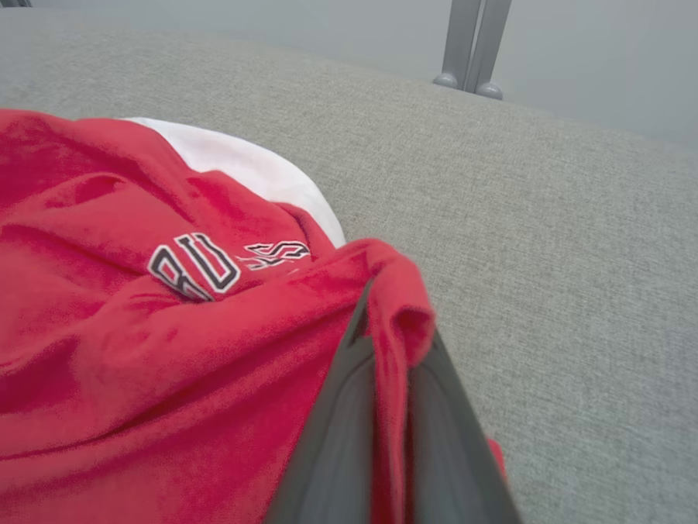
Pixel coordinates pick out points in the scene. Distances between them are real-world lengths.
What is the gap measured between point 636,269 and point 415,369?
0.165 meters

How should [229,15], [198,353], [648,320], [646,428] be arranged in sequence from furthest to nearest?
[229,15], [648,320], [646,428], [198,353]

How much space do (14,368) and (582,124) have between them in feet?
1.098

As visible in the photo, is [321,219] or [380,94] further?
[380,94]

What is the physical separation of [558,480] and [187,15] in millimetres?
854

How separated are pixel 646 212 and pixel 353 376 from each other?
0.216m

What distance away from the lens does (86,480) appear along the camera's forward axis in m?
0.107

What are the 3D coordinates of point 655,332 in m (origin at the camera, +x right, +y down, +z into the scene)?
(0.132, 0.031, 0.155)

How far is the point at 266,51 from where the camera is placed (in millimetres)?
327

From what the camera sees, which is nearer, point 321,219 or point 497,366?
point 497,366

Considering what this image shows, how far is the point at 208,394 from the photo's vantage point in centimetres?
10.9

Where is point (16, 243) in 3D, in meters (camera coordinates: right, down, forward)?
(-0.104, -0.006, 0.123)

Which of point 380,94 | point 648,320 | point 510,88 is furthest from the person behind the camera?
point 510,88

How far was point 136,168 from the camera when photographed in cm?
16.2

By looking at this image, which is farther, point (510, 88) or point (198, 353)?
point (510, 88)

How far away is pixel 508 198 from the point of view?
0.674 ft

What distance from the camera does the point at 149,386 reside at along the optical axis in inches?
4.08

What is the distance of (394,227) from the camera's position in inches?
7.51

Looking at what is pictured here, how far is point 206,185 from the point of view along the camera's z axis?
171mm

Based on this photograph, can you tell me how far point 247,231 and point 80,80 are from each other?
0.771 ft

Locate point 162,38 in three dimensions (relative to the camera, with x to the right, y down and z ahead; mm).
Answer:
(-165, -197, 342)

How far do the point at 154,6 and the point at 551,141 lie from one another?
786 mm

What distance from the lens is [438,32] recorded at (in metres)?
0.531
